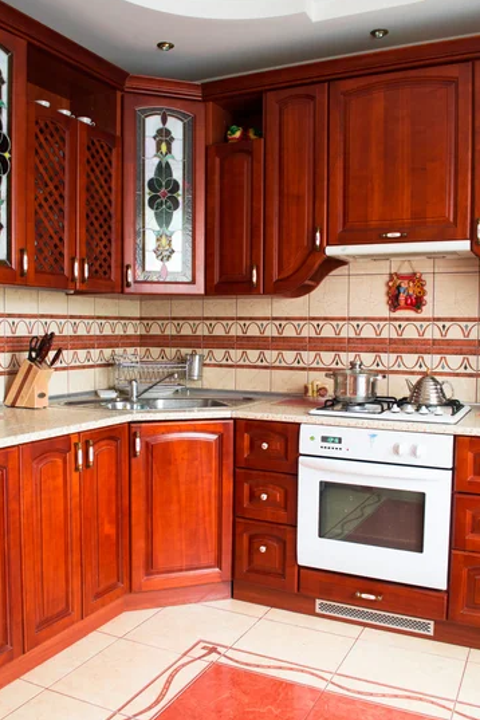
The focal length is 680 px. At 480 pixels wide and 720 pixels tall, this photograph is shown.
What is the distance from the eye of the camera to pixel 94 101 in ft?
10.6

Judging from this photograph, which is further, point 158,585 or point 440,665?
point 158,585

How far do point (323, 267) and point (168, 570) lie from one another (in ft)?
5.14

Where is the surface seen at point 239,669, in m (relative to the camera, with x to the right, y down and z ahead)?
(0.00, 1.11, 2.42)

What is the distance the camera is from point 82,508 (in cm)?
260

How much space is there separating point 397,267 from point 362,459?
1.01 metres

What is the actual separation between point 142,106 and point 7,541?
2.04m

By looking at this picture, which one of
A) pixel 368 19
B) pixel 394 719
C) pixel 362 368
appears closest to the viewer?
pixel 394 719

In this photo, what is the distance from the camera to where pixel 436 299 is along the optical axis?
3.17 m

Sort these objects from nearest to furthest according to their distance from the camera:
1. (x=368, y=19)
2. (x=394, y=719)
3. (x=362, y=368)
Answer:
(x=394, y=719), (x=368, y=19), (x=362, y=368)

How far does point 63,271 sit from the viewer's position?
290cm

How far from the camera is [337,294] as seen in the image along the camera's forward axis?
3.38 m

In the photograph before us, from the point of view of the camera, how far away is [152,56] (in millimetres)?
3222

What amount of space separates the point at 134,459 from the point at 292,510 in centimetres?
70

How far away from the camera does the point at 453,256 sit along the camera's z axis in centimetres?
304

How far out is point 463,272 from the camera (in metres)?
3.11

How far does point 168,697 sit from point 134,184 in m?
2.19

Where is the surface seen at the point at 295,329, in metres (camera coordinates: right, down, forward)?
(0.28, -0.16, 3.48)

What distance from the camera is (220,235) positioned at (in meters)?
3.26

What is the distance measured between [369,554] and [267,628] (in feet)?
1.70

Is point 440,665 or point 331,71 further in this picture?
point 331,71

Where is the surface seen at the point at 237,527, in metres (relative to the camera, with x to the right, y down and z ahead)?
(-0.01, 0.74, 3.01)

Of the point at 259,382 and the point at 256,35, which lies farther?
the point at 259,382
